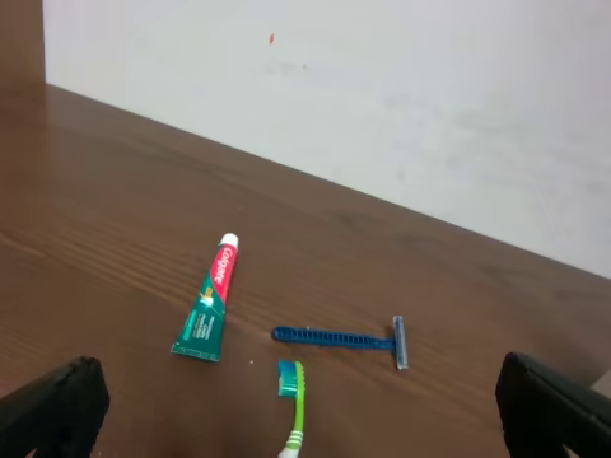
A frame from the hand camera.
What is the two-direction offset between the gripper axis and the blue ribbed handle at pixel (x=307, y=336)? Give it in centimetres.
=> 1.3 to the right, 15.3 down
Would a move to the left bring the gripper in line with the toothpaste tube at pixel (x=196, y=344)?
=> Yes.
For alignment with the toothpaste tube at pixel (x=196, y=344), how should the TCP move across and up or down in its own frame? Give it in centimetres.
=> 6.8 to the left, 13.1 down
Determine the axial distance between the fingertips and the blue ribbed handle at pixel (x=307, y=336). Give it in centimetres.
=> 19.3
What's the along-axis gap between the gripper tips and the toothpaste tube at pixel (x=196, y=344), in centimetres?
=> 15.9
